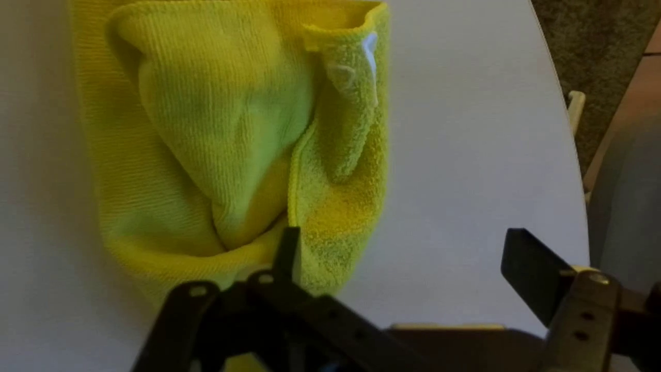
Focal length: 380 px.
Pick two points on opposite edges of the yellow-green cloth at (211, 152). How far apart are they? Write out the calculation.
Physical span ~ 14.9 cm
Edge pixels: (89, 152), (386, 152)
Span in the image = 386 - 89 = 297 px
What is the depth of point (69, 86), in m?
0.182
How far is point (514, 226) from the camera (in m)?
0.305
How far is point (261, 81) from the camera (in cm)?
17.4
